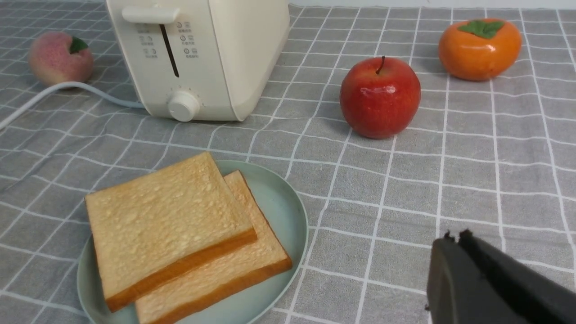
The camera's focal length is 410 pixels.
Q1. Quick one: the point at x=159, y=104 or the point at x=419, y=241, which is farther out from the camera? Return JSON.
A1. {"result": "point at x=159, y=104"}

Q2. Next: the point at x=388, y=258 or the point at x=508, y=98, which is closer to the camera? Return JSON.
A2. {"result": "point at x=388, y=258"}

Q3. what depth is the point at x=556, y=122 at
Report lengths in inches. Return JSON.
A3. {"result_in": 16.7}

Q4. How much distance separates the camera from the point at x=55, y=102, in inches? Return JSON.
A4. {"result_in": 21.9}

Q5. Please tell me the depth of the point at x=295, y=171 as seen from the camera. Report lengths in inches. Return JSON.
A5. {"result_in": 16.0}

